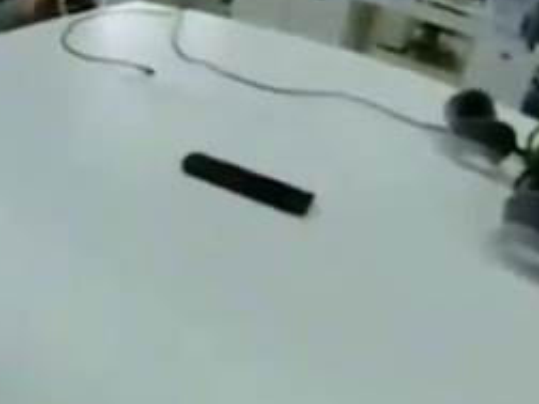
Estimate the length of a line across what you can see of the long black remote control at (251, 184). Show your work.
Physical span ≈ 15.5 cm
Endpoints: (184, 159), (310, 207)
Apparent span = √((310 − 184)² + (207 − 159)²) = 135 px
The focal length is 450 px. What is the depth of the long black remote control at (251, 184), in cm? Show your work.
Depth = focal length × physical span ÷ apparent span = 450 × 15.5 ÷ 135 = 51.7 cm
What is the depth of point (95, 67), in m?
0.731
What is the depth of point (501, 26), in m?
2.644
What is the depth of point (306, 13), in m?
2.571
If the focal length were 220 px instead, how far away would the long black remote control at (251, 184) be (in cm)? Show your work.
Depth = focal length × physical span ÷ apparent span = 220 × 15.5 ÷ 135 = 25.3 cm
